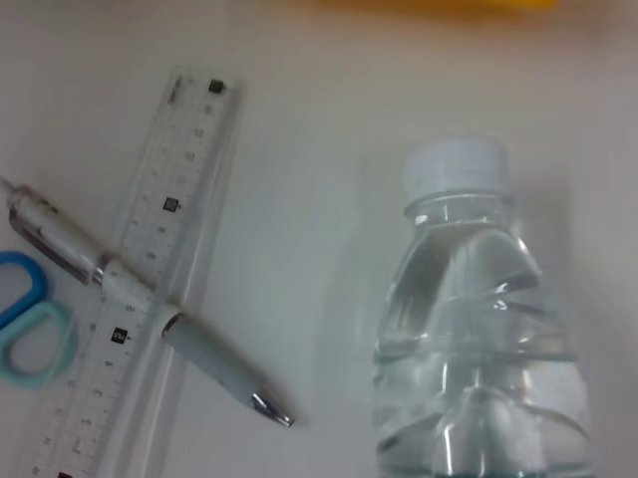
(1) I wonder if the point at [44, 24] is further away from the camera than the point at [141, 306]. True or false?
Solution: True
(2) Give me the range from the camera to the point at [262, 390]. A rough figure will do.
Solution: 0.21m
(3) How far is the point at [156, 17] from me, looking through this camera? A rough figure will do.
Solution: 0.25m
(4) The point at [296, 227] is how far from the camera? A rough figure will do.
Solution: 0.22m
